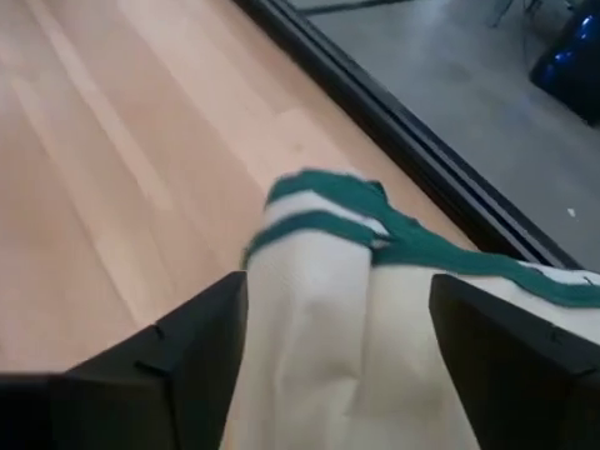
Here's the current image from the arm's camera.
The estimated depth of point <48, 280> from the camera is 17.8 centimetres.
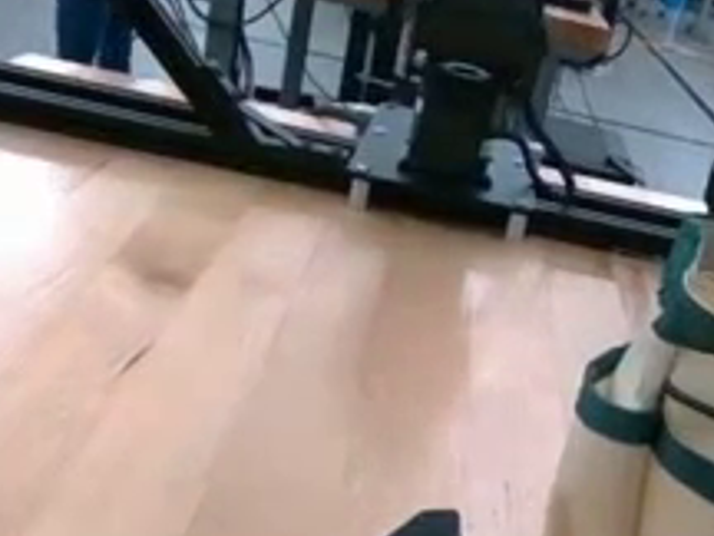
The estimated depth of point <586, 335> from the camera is 58.8 centimetres.
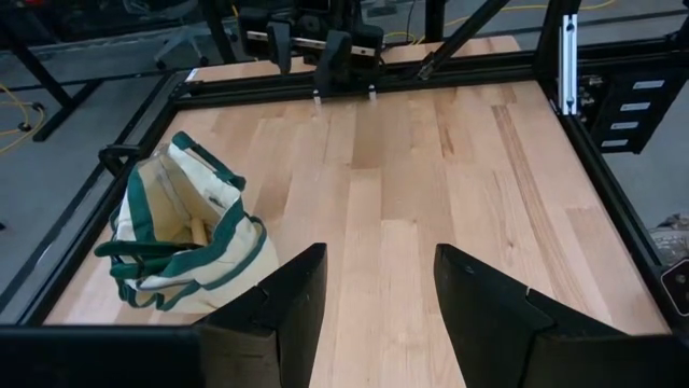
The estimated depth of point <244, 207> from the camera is 52.9 centimetres.
